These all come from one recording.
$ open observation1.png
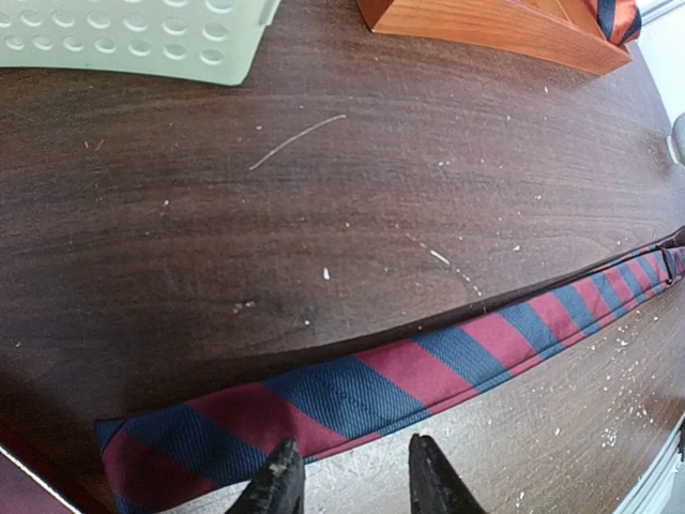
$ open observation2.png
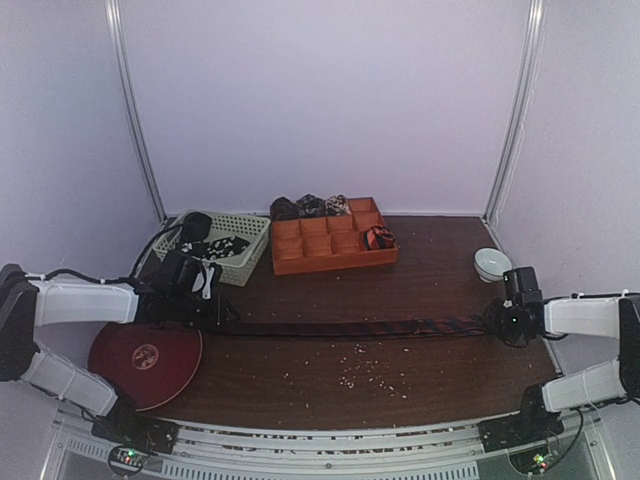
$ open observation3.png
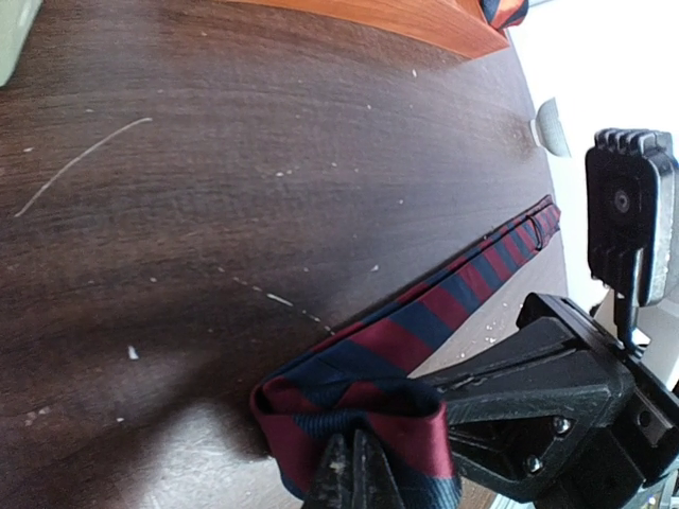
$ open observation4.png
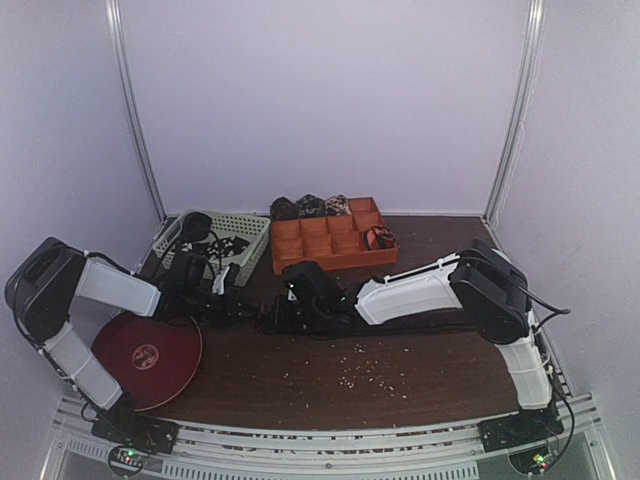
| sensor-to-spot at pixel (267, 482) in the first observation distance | 0.067m. |
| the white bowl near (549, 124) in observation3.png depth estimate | 0.491m. |
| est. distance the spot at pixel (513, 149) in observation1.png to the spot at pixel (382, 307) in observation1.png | 0.144m. |
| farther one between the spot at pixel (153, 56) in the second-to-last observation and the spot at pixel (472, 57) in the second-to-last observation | The spot at pixel (472, 57) in the second-to-last observation. |
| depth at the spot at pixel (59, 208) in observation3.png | 0.079m. |
